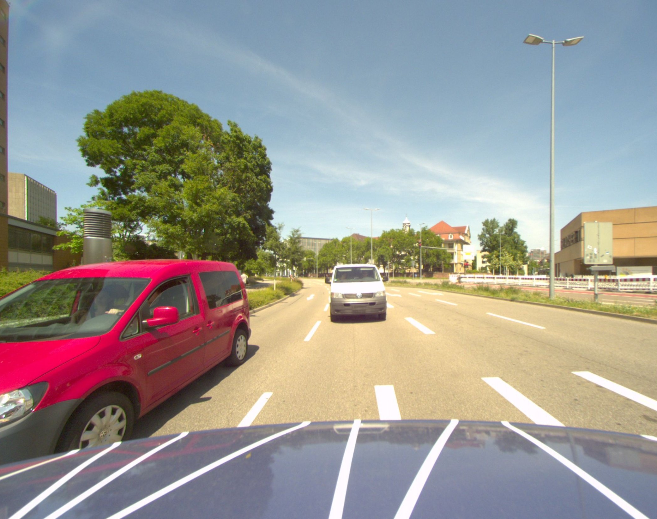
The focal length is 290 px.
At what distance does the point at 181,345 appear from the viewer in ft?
11.6

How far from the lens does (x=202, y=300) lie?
14.3 ft

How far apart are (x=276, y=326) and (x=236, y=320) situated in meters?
4.69

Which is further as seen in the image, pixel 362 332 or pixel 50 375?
pixel 362 332

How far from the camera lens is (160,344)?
9.88 ft

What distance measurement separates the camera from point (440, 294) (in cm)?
2007

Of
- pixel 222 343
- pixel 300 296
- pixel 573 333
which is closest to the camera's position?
pixel 222 343

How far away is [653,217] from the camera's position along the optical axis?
24060 mm

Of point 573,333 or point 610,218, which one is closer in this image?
point 573,333

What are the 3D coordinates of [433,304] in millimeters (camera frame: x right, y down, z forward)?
(5440, 2317, 14155)

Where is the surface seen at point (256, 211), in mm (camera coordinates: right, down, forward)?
(-8286, -5552, 35398)

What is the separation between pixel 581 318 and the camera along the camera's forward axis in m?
8.49

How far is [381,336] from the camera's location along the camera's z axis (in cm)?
740

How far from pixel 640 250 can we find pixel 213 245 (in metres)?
36.4

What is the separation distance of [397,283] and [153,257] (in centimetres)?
2966

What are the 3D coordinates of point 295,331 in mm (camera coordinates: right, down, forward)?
(-959, 2189, 8660)

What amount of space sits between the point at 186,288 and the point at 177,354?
0.91 metres

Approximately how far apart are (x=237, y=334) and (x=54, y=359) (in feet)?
8.85

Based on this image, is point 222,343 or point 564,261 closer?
point 222,343

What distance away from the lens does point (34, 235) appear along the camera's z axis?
74.2 feet

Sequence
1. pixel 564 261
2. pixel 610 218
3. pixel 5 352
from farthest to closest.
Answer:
pixel 564 261 > pixel 610 218 > pixel 5 352

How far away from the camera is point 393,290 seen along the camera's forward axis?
25858 millimetres

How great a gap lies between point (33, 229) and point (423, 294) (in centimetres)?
2760
